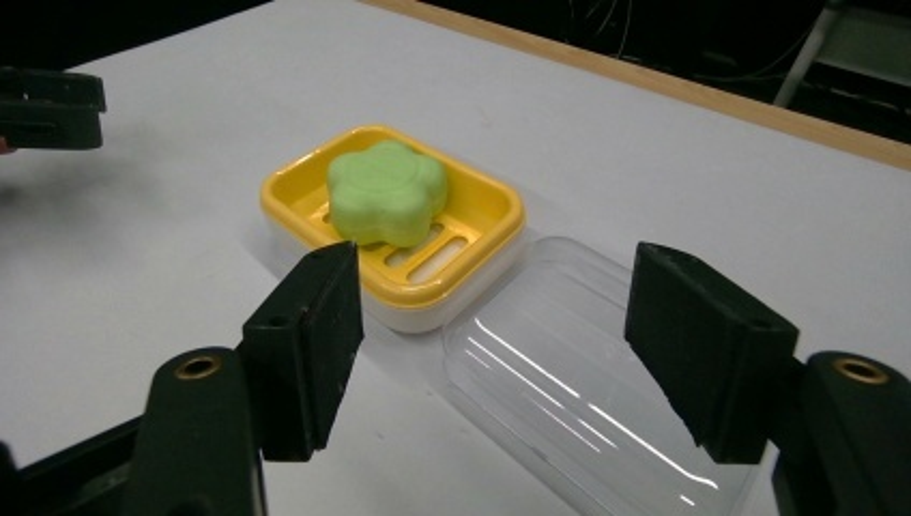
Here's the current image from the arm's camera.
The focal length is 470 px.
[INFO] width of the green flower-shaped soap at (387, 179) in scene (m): 0.060
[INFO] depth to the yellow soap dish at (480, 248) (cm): 21.8
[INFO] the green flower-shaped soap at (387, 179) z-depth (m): 0.238
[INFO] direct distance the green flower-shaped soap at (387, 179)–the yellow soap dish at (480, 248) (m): 0.062
